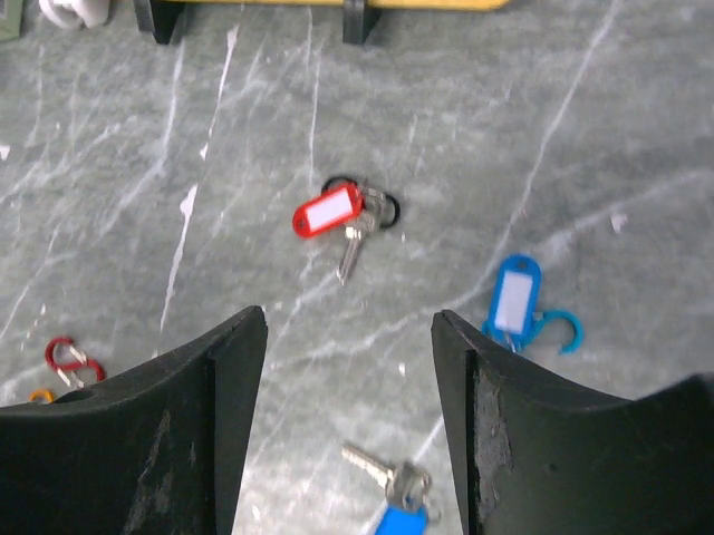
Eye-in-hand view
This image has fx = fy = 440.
To shrink the gap between the blue key tag located at [509, 322] and the red-tagged key located at [340, 205], which way in the picture should the blue key tag located at [509, 322] be slid, left or right? left
Leave the leftmost of the two items and take the other. Which one gets taken, the red-tagged key located at [340, 205] or the blue key tag located at [509, 322]? the blue key tag
If the image is revealed gradually from the bottom up, which of the red S-shaped clip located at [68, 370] or the red-tagged key located at [340, 205] appears first? the red S-shaped clip
